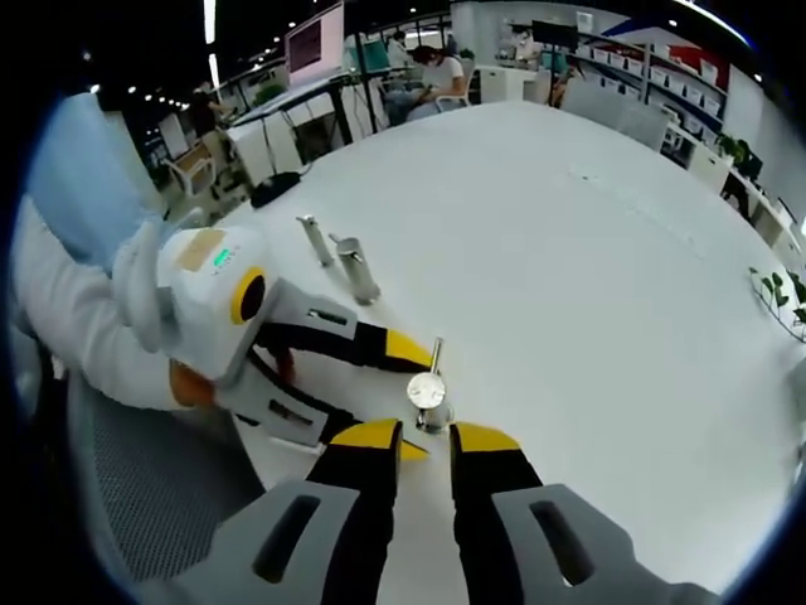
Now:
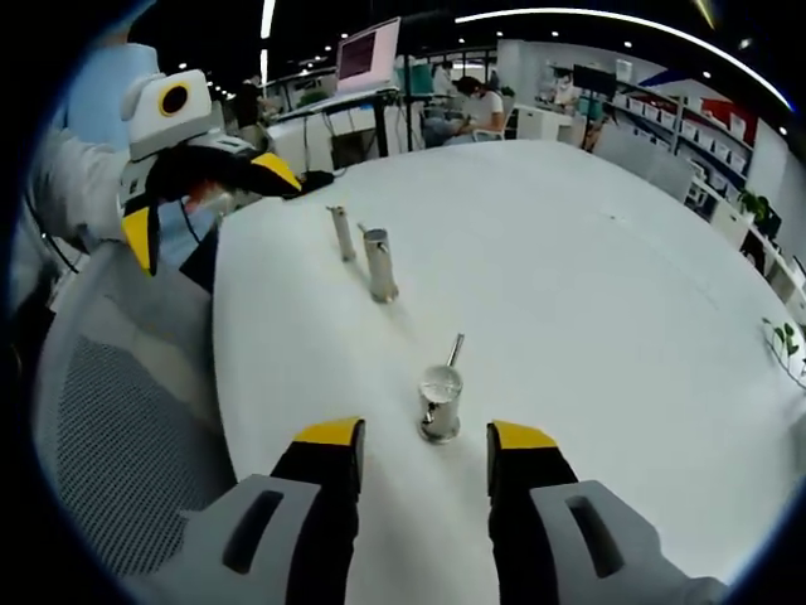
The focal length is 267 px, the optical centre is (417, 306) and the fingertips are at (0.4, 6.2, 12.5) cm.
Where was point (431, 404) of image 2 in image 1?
[420, 409]
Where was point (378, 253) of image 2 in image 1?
[353, 263]
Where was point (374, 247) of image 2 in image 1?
[349, 257]
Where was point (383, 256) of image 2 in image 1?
[359, 265]
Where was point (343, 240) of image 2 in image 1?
[318, 247]
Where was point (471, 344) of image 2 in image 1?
[455, 335]
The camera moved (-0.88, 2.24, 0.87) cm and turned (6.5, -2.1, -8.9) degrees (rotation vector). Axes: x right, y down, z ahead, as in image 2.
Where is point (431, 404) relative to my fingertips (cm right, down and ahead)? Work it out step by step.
Same point in image 1: (420, 409)
Lens distortion: small
Without the rotation = (420, 409) rotated by (-6.5, 2.1, 8.9) degrees = (411, 445)
Shift in y = 445 - 404 = 41 px
Pixels from centre = 445 - 306 = 139 px
Depth = (focal length × move down - pixels from centre × move ahead) / shift = (267 × 2.24 - 139 × 0.87) / 41 = (598.08 - 120.93) / 41 = 477.15 / 41 = 11.6 cm
Right of the camera ≈ 0.6 cm
Down from the camera ≈ 4.5 cm
From the fingertips = (right, down, depth) - fingertips = (0.6, 4.5, 11.6) - (0.4, 6.2, 12.5) = (0.2, -1.7, -0.9) cm
Is that point where the fingertips would close? maybe
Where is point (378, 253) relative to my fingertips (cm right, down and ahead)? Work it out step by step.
Same point in image 1: (353, 263)
Lens distortion: small
Without the rotation = (353, 263) rotated by (-6.5, 2.1, 8.9) degrees = (369, 285)
Shift in y = 285 - 253 = 32 px
Pixels from centre = 285 - 306 = -21 px
Depth = (focal length × move down - pixels from centre × move ahead) / shift = (267 × 2.24 - (-21) × 0.87) / 32 = (598.08 - (-18.27)) / 32 = 616.35 / 32 = 19.3 cm
Right of the camera = (x - centre x) × depth / focal length = (378 - 417) × 19.3 / 267 = -2.8 cm
Down from the camera = (y - centre y) × depth / focal length = (253 - 306) × 19.3 / 267 = -3.8 cm
From the fingertips = (right, down, depth) - fingertips = (-2.8, -3.8, 19.3) - (0.4, 6.2, 12.5) = (-3.2, -10.0, 6.8) cm
Is that point where the fingertips would close? no
